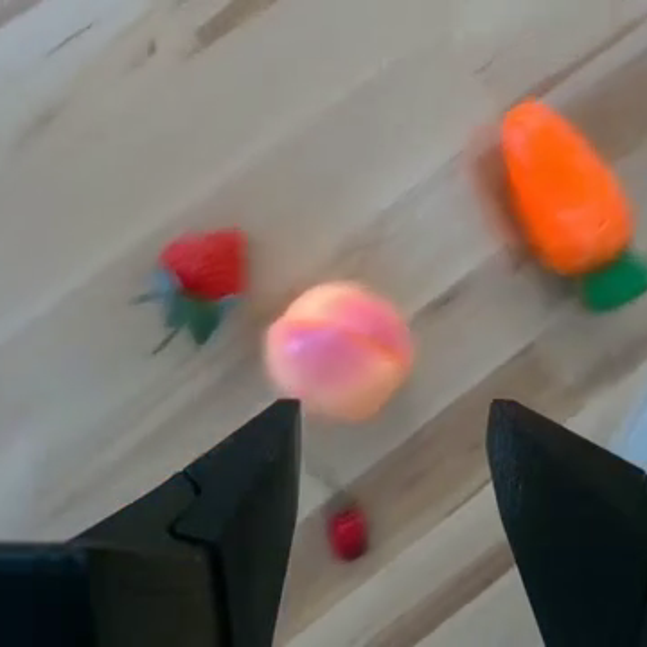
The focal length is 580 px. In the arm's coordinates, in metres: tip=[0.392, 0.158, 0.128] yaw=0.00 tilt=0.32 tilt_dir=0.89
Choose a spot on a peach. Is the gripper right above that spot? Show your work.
Peach: at (340, 351)
Spot straight below the gripper: (327, 357)
Offset right in the image ≈ 0.005 m
Offset up in the image ≈ 0.002 m
Image right, in the arm's axes = (cos(yaw), sin(yaw)) = (cos(0.00), sin(0.00)) = (1.000, 0.000)
Image up, in the arm's axes = (-sin(yaw), cos(yaw)) = (0.000, 1.000)
Move = offset right × image right + offset up × image up = 0.005 × (1.000, 0.000) + 0.002 × (0.000, 1.000) = (0.005, 0.002) m
Target = tip + move = (0.392, 0.158) + (0.005, 0.002) = (0.397, 0.160) m
Distance to move = √(0.005² + 0.002²) = 0.005 m
Lined up (within 0.02 m)? 0.005 < 0.02, so yes
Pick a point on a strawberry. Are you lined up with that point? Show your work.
Strawberry: at (202, 268)
Spot straight below the gripper: (327, 357)
Offset right in the image ≈ -0.041 m
Offset up in the image ≈ 0.031 m
Image right, in the arm's axes = (cos(yaw), sin(yaw)) = (cos(0.00), sin(0.00)) = (1.000, 0.000)
Image up, in the arm's axes = (-sin(yaw), cos(yaw)) = (0.000, 1.000)
Move = offset right × image right + offset up × image up = -0.041 × (1.000, 0.000) + 0.031 × (0.000, 1.000) = (-0.041, 0.031) m
Target = tip + move = (0.392, 0.158) + (-0.041, 0.031) = (0.351, 0.189) m
Distance to move = √((-0.041)² + 0.031²) = 0.051 m
Lined up (within 0.02 m)? 0.051 ≥ 0.02, so no
